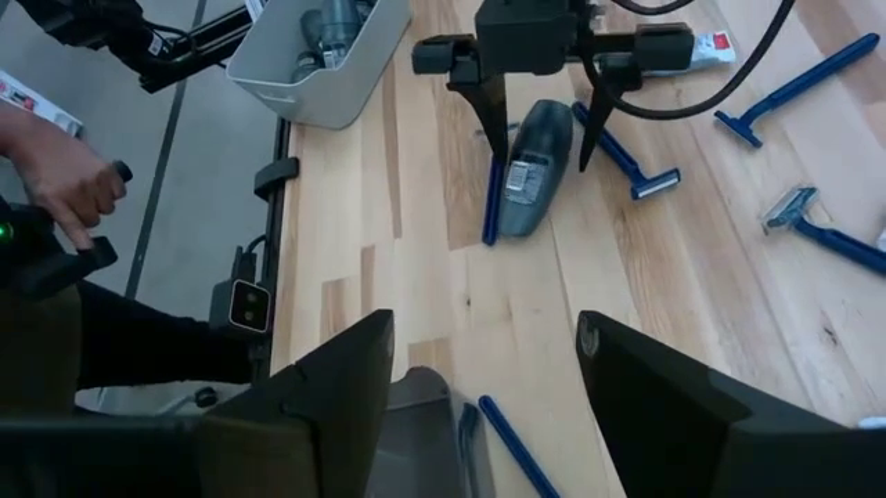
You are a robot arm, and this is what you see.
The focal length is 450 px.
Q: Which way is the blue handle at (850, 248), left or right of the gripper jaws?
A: right
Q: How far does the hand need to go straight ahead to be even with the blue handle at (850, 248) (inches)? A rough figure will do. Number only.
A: 6
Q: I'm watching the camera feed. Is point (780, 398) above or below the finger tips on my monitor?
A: below
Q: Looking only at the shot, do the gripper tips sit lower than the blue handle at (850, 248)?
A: yes
